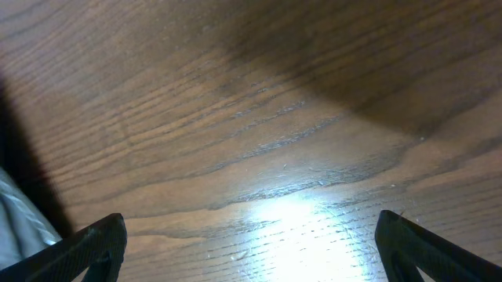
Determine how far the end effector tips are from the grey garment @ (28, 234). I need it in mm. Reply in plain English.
The Euclidean distance from the gripper fingertips to the grey garment is 258 mm.
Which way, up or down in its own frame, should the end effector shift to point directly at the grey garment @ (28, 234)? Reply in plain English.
In the tool frame, the vertical direction toward the grey garment @ (28, 234) is down.
